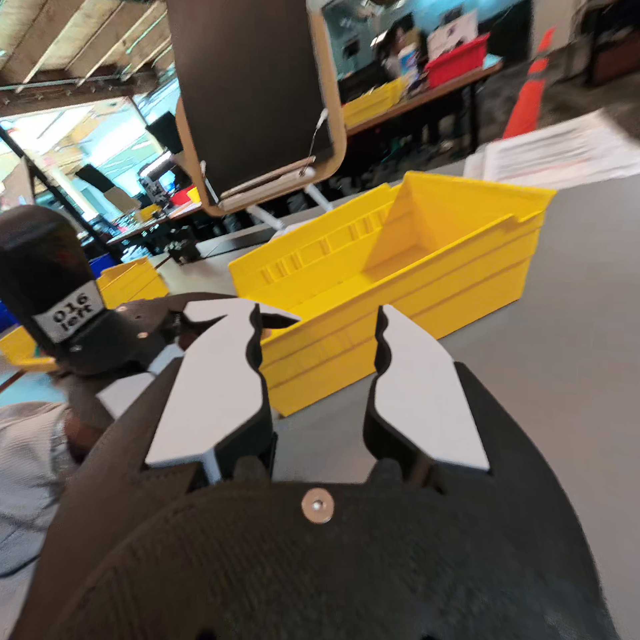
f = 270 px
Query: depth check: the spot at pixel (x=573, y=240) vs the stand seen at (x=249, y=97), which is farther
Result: The stand seen at (x=249, y=97).
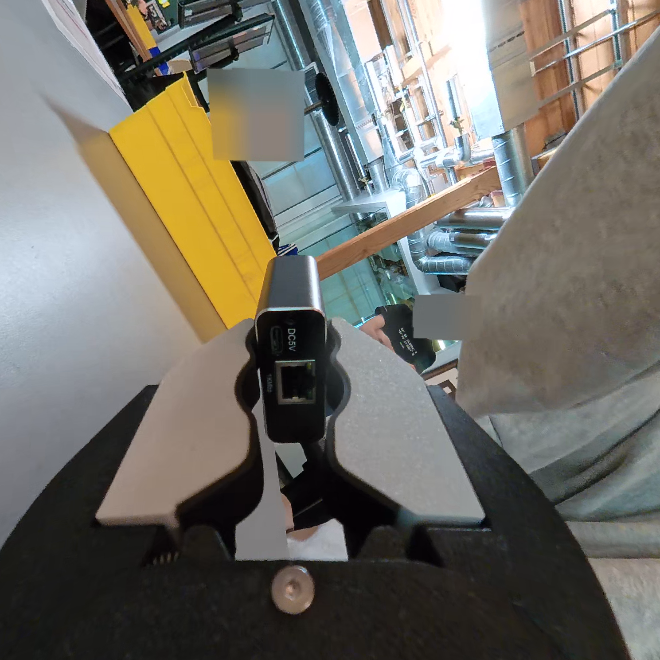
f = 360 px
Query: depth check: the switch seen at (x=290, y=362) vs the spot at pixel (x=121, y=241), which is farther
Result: The spot at pixel (x=121, y=241).
